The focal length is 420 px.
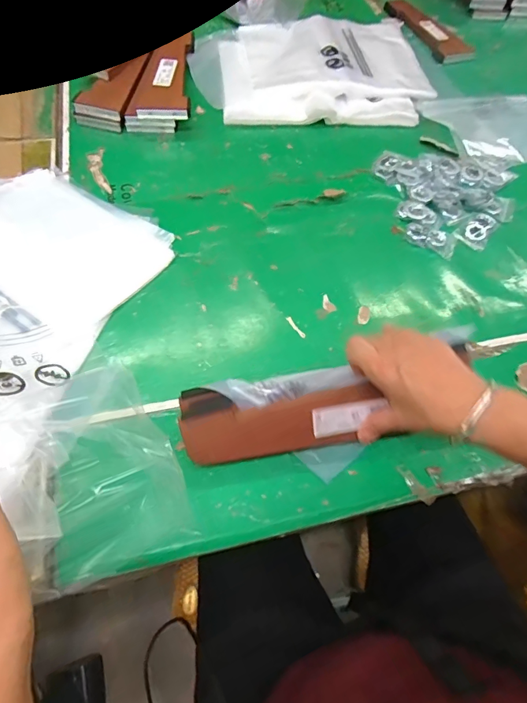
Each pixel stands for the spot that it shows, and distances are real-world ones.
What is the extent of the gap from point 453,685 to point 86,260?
22.85 inches

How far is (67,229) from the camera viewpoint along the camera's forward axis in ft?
1.865

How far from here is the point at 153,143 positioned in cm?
67.1

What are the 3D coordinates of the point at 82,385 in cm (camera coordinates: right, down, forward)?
(-19.4, 3.6, 45.1)

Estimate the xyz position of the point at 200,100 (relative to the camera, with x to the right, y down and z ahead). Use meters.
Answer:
(-0.108, -0.431, 0.722)

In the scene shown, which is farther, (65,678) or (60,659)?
(60,659)

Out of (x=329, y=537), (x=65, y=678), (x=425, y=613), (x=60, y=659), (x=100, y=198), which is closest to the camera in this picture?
(x=65, y=678)

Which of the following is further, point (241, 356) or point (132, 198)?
point (132, 198)

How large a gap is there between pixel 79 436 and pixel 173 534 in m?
0.133

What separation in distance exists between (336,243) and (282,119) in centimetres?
26.5

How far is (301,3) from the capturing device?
0.895 meters

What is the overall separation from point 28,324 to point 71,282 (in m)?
0.077

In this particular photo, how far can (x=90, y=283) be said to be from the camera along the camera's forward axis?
534mm

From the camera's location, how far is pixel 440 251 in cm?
59.1

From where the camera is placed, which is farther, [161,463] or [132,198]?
[132,198]

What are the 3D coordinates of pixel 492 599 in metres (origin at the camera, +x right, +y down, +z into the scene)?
(0.248, 0.268, 0.455)

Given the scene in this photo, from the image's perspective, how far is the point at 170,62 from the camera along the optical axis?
697mm

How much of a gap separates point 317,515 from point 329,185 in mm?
479

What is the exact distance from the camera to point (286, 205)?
62.1 centimetres

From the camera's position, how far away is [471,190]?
0.640 meters

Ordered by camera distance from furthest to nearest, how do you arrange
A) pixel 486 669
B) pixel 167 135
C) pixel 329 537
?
pixel 329 537 → pixel 167 135 → pixel 486 669

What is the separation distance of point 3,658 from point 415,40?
1.082 metres

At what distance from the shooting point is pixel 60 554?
393mm
